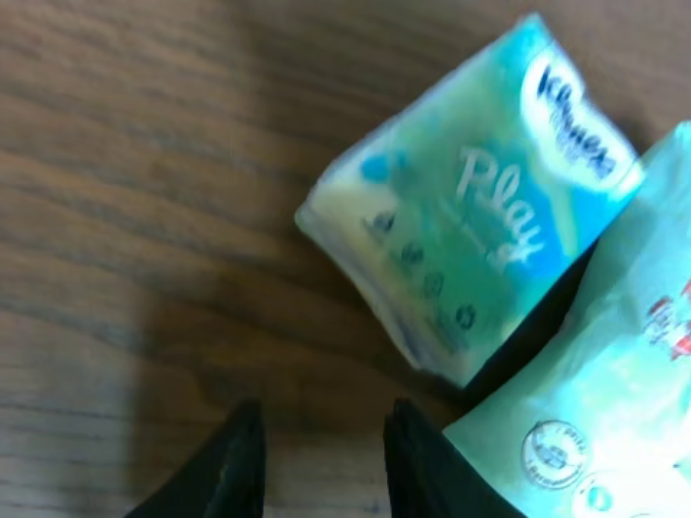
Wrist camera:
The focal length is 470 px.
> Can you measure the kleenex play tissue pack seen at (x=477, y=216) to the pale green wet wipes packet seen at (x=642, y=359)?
5.1 centimetres
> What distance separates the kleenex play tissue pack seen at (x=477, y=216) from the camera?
9.7 centimetres
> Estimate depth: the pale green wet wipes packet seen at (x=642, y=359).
10.7 centimetres
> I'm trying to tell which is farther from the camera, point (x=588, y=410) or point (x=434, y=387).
point (x=434, y=387)
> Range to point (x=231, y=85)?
11.9 centimetres
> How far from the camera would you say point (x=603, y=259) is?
11.9 centimetres
